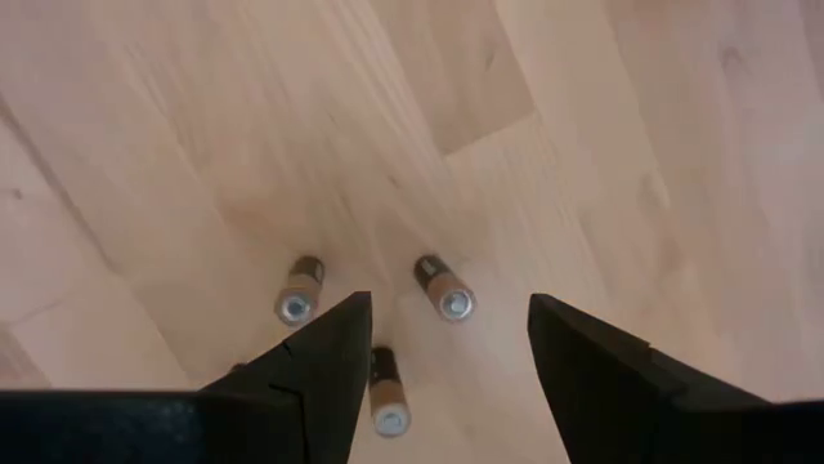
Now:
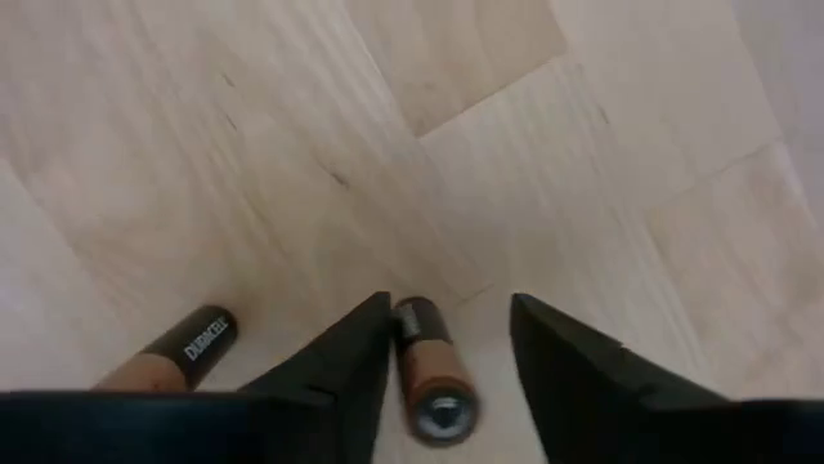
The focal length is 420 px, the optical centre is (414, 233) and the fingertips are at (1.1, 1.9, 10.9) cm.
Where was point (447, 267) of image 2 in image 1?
[455, 237]
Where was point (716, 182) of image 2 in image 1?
[620, 192]
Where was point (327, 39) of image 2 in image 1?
[394, 97]
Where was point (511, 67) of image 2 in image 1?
[502, 118]
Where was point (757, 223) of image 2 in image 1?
[643, 220]
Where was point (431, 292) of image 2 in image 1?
[444, 252]
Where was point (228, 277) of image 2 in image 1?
[320, 238]
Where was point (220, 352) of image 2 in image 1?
[319, 282]
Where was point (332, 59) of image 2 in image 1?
[396, 109]
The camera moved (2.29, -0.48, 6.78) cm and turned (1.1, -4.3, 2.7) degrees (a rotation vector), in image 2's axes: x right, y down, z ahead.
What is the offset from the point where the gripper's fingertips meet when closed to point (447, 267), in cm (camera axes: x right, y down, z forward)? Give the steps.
Same point in image 1: (455, 237)
Lens distortion: small
Without the rotation = (455, 237) rotated by (-1.1, 4.3, -2.7) degrees = (487, 242)
Disparity in x = 487 - 447 = 40 px
Pixels from centre = 487 - 414 = 73 px
Depth = (focal length · move right - pixels from centre · move ahead) / disparity = (420 · 2.29 - 73 · 6.78) / 40 = (961.8 - 494.94) / 40 = 466.86 / 40 = 11.7 cm
Right of the camera = (x - centre x) · depth / focal length = (447 - 414) · 11.7 / 420 = 0.9 cm
Down from the camera = (y - centre y) · depth / focal length = (267 - 233) · 11.7 / 420 = 0.9 cm
From the fingertips = (right, down, depth) - fingertips = (0.9, 0.9, 11.7) - (1.1, 1.9, 10.9) = (-0.2, -1.0, 0.8) cm
If I closed now, would that point be between the fingertips? maybe
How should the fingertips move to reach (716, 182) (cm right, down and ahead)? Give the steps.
Same point in image 1: (620, 192)
Lens distortion: small
Without the rotation = (620, 192) rotated by (-1.1, 4.3, -2.7) degrees = (658, 188)
Disparity in x = 658 - 716 = -58 px
Pixels from centre = 658 - 414 = 244 px
Depth = (focal length · move right - pixels from centre · move ahead) / disparity = (420 · 2.29 - 244 · 6.78) / (-58) = (961.8 - 1654.32) / (-58) = -692.52 / (-58) = 11.9 cm
Right of the camera ≈ 8.7 cm
Down from the camera ≈ -1.5 cm
From the fingertips = (right, down, depth) - fingertips = (8.7, -1.5, 11.9) - (1.1, 1.9, 10.9) = (7.6, -3.4, 1.0) cm
If I closed now, would that point be between the fingertips? no
